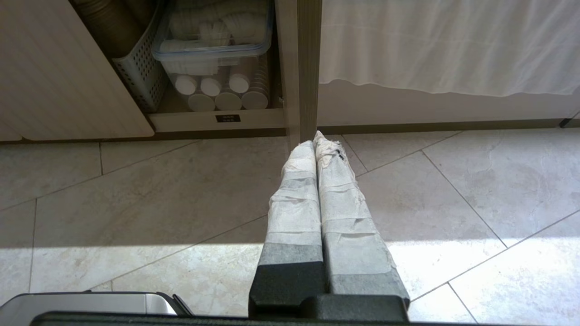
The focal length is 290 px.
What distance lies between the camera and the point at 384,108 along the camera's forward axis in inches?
32.96

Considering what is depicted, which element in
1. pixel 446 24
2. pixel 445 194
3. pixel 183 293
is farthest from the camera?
pixel 445 194

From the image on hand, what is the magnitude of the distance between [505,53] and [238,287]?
836 millimetres

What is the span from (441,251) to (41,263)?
3.386 ft

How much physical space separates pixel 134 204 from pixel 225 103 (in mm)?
396

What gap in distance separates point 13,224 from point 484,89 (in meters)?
1.35

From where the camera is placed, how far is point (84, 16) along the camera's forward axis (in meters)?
0.62

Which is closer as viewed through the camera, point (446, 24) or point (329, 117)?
point (446, 24)

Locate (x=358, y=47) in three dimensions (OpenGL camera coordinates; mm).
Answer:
(154, 269, -663)

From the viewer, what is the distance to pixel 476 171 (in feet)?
2.77

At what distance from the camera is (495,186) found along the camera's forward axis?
32.00 inches

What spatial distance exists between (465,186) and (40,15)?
1.10 metres

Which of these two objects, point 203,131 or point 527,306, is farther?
point 203,131

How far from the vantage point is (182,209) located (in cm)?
81.6

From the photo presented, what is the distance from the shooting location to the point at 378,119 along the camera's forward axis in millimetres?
880

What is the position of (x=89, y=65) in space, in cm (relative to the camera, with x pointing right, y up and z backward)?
(-48.7, 23.8, -68.8)

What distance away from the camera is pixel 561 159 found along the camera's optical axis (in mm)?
858

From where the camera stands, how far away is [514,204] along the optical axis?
0.78 metres

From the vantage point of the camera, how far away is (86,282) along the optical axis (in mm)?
714

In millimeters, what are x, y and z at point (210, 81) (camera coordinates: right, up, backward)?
(-229, 234, -813)

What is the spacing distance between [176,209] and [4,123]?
0.59 meters

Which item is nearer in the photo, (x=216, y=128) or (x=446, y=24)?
(x=446, y=24)

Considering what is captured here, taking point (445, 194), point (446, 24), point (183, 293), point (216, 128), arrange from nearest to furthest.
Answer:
point (446, 24), point (183, 293), point (445, 194), point (216, 128)
